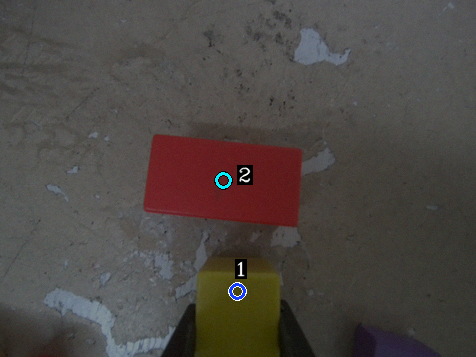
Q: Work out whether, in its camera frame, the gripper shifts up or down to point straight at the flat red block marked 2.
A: up
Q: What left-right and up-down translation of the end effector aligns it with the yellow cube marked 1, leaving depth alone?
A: right 0.3 centimetres / up 1.9 centimetres
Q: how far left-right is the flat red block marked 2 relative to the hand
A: left 0.2 centimetres
